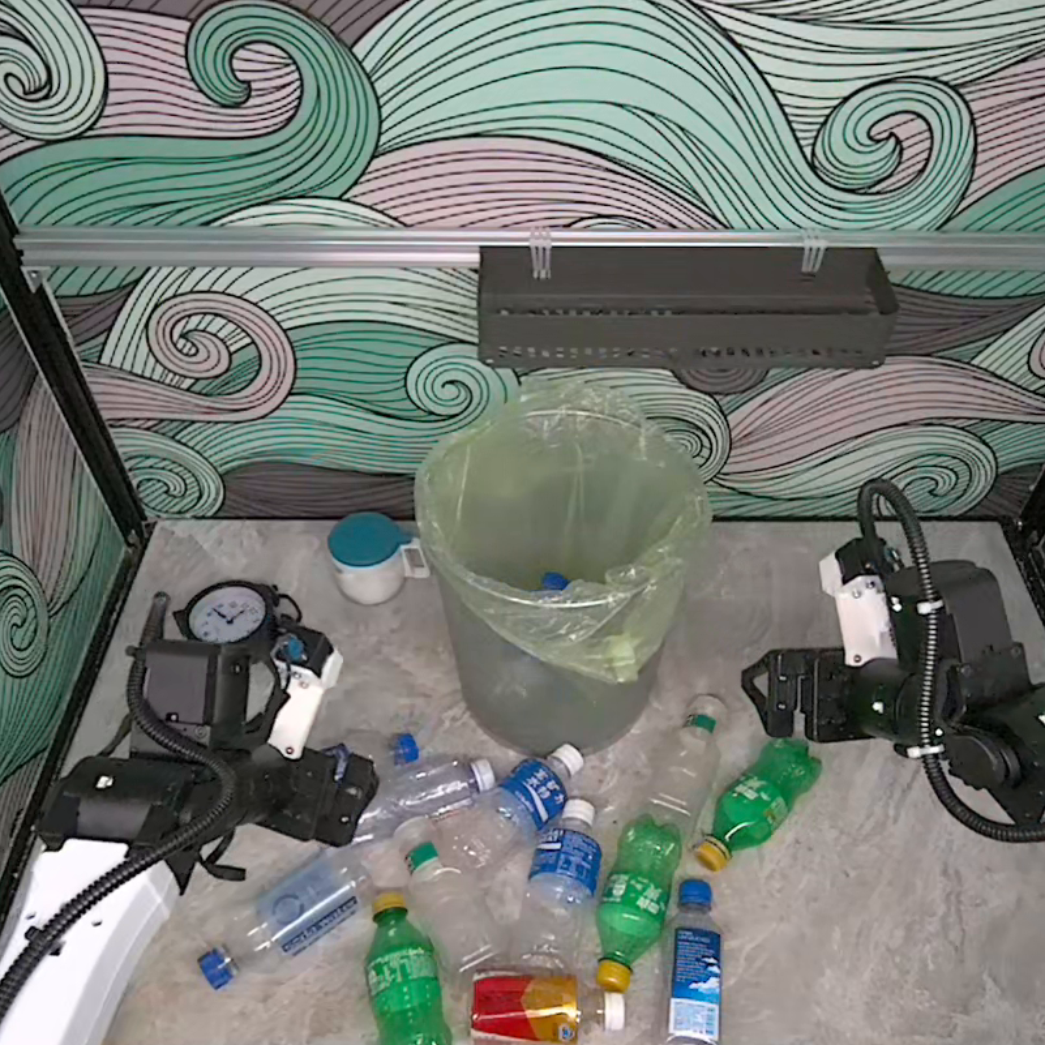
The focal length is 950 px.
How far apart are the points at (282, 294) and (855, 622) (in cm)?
70.8
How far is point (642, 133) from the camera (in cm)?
89.4
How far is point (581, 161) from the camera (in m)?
0.905
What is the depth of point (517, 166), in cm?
90.1
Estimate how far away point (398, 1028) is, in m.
0.786
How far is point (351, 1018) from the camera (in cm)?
83.9
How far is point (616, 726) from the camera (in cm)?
102.1
